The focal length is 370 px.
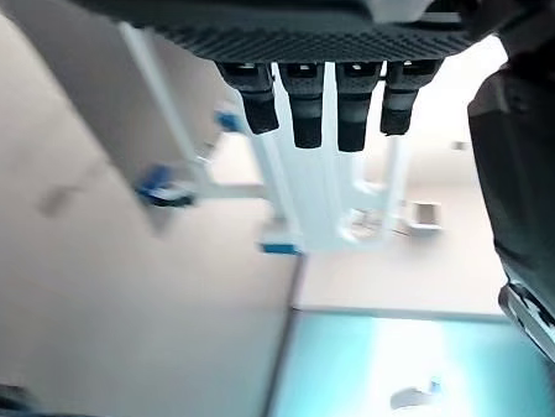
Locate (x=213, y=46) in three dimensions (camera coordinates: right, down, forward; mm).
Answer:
(-14, -38, 89)

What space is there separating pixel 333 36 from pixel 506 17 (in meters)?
0.03

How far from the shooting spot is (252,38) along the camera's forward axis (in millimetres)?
82

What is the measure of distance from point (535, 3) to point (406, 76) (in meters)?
0.07

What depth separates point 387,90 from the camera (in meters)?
0.16

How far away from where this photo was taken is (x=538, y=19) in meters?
0.07

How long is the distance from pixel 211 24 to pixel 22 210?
76.4cm

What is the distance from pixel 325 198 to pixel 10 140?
1.725 feet

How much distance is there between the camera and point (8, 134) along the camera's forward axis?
0.68m

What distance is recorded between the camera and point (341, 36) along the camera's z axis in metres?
0.08

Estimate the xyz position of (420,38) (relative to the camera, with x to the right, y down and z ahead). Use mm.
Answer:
(30, -36, 74)

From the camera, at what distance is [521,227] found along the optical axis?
0.334 feet

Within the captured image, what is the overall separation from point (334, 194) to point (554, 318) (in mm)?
581

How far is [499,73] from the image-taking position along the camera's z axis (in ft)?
0.25

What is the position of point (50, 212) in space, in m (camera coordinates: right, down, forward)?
(-0.405, 0.004, 0.766)

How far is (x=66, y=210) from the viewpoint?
0.80m

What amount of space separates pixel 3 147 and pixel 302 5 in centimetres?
75.6

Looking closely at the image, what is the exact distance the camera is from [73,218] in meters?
0.81
